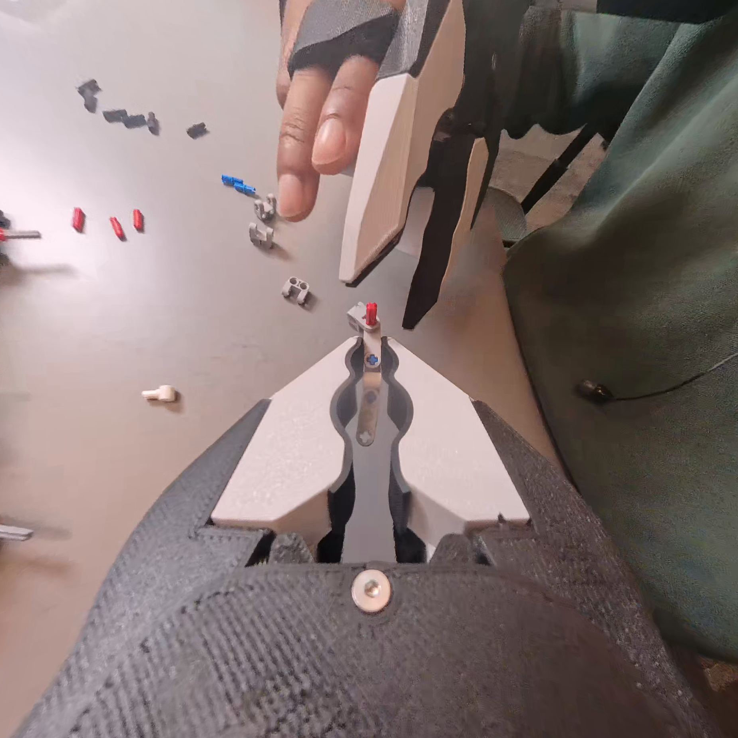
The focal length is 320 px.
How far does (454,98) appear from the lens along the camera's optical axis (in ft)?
0.40

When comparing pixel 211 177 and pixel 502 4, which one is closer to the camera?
pixel 502 4

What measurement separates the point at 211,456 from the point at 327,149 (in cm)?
10.5

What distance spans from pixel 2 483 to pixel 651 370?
0.38 metres

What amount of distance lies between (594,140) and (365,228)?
2.59 m

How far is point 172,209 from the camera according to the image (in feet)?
0.78

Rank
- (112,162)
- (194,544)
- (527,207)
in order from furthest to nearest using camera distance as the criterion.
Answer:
1. (527,207)
2. (112,162)
3. (194,544)

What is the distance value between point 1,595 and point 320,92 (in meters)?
0.26

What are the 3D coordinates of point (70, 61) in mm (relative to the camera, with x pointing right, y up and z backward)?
(-234, 242, -258)

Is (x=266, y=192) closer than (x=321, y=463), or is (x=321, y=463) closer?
(x=321, y=463)

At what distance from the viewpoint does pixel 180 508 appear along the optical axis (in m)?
0.07

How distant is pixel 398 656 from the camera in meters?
0.04

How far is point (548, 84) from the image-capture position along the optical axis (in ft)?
0.96

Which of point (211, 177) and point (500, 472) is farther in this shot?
point (211, 177)

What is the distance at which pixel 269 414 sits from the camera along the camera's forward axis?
0.09 m

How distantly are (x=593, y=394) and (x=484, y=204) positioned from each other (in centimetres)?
22.1

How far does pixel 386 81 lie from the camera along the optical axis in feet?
0.34

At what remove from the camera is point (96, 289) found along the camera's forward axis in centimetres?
20.6

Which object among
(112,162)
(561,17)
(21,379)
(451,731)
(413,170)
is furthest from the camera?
(561,17)

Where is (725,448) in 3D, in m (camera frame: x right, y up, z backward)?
(0.205, -0.046, -0.182)

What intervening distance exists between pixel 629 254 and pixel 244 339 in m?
0.28

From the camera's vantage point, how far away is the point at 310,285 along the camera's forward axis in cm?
24.9

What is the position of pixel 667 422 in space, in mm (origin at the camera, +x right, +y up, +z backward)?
(192, -34, -204)
